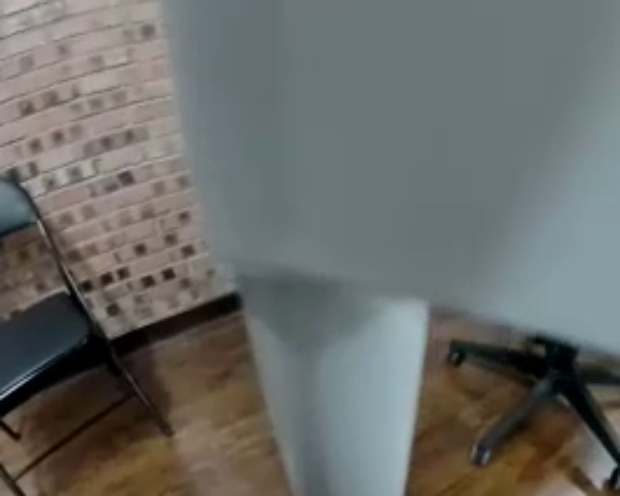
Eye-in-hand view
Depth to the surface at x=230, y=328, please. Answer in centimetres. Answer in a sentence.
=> Relative to the camera, the surface at x=230, y=328 sits at a depth of 137.8 centimetres.
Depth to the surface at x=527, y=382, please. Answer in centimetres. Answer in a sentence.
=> Relative to the camera, the surface at x=527, y=382 sits at a depth of 91.3 centimetres.
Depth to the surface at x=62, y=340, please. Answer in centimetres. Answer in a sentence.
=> Relative to the camera, the surface at x=62, y=340 sits at a depth of 71.4 centimetres.
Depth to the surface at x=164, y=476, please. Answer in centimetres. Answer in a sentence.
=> Relative to the camera, the surface at x=164, y=476 sits at a depth of 78.2 centimetres.
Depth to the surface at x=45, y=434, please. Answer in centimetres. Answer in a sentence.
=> Relative to the camera, the surface at x=45, y=434 sits at a depth of 94.9 centimetres.
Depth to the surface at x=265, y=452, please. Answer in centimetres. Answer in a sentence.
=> Relative to the camera, the surface at x=265, y=452 sits at a depth of 82.4 centimetres.
